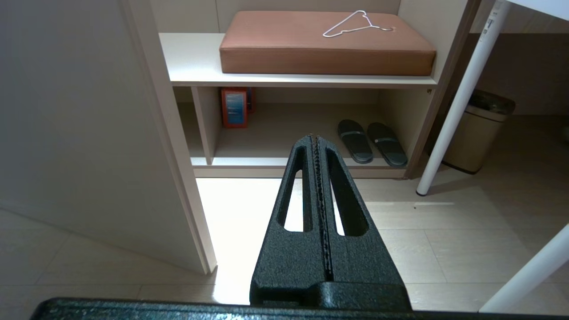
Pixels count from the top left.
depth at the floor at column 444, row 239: 97.7 cm
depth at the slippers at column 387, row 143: 123.1 cm
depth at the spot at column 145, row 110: 50.9 cm
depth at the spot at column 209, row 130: 113.7 cm
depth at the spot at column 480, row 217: 105.0 cm
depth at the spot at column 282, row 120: 141.6 cm
